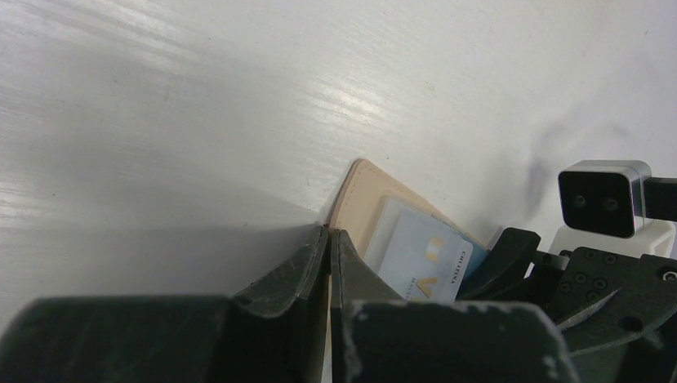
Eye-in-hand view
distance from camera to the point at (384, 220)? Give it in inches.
Around 6.6 inches

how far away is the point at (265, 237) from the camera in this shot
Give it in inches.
Around 5.4 inches

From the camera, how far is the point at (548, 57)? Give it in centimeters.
Around 22.3 centimeters

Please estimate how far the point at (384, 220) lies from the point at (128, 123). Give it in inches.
Around 4.3 inches

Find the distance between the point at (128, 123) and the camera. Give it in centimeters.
Around 10.2 centimeters

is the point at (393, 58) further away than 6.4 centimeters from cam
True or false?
True

